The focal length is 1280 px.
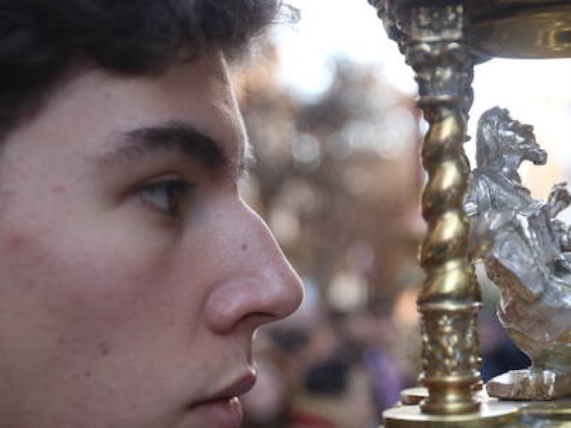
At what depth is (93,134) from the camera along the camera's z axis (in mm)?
1292

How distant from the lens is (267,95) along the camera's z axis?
1669 centimetres

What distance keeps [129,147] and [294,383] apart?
500 cm

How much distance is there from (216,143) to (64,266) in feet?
0.74

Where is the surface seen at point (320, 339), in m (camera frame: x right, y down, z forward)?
(0.21, 0.77, 7.81)

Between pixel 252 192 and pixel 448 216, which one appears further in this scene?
pixel 252 192

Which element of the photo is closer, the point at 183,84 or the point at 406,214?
the point at 183,84

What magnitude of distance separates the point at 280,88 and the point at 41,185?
16.5 metres

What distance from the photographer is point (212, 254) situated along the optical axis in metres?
1.35

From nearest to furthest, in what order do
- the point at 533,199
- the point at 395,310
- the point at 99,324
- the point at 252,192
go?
the point at 99,324 → the point at 533,199 → the point at 252,192 → the point at 395,310

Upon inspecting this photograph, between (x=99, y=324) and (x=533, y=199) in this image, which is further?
(x=533, y=199)

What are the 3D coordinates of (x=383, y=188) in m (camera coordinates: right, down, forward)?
(2.25, -0.58, 29.21)

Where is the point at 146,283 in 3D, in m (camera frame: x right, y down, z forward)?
(-0.14, 0.07, 1.29)

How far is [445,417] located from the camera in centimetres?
137

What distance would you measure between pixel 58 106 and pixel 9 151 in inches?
2.6

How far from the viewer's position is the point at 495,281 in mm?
1607

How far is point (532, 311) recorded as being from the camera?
5.20 ft

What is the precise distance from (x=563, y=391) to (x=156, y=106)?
2.04ft

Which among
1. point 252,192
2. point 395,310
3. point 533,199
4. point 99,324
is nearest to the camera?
point 99,324

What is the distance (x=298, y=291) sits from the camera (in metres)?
1.42

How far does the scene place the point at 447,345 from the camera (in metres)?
1.41

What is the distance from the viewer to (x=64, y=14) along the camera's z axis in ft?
4.28

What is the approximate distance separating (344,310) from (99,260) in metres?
11.6
